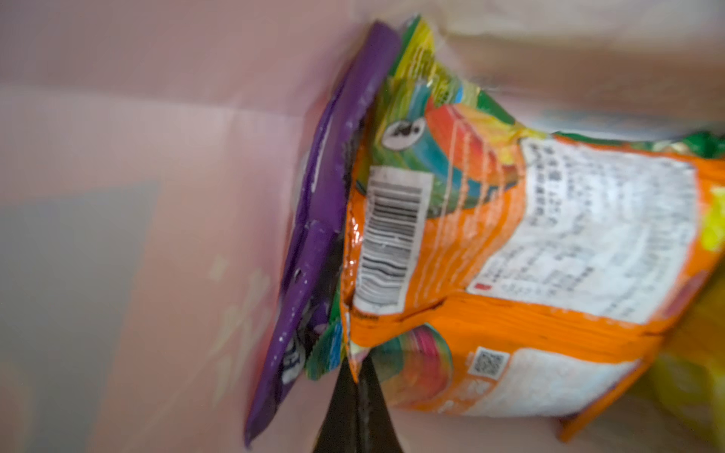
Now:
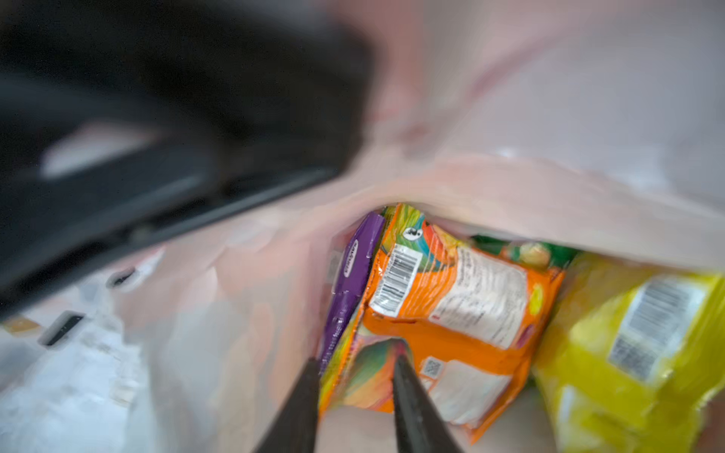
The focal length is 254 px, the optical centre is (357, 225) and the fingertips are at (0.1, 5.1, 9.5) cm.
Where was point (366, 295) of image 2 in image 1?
[345, 285]
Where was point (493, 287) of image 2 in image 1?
[620, 212]
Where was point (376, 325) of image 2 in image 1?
[369, 335]
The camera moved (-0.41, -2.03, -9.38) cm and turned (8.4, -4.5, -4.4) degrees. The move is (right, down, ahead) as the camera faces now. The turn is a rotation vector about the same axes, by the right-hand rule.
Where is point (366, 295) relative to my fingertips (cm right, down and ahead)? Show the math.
Same point in image 1: (345, 285)
Lens distortion: small, but non-square pixels can throw off triangulation
Depth ≈ 15.5 cm
Right of the camera ≈ 0.6 cm
Down from the camera ≈ 4.0 cm
Offset = (right, down, depth) - fingertips = (0.6, 4.0, 15.5) - (0.1, 5.1, 9.5) = (0.5, -1.1, 6.0) cm
Would closing now pinch that exact spot? no
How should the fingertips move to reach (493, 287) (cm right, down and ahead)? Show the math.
Same point in image 1: (620, 212)
Lens distortion: small
With the camera's turn undone = (620, 212) rotated by (-8.4, 4.5, 4.4) degrees = (667, 273)
Disparity in x = 667 - 493 = 174 px
Pixels from centre = 667 - 357 = 310 px
Depth = (focal length * move right - pixels from centre * move ahead) / disparity = (254 * (-0.41) - 310 * (-9.38)) / 174 = (-104.14 - (-2907.8)) / 174 = 2803.66 / 174 = 16.1 cm
Right of the camera ≈ 8.7 cm
Down from the camera ≈ 3.7 cm
Offset = (right, down, depth) - fingertips = (8.7, 3.7, 16.1) - (0.1, 5.1, 9.5) = (8.6, -1.4, 6.6) cm
Would closing now pinch that exact spot? no
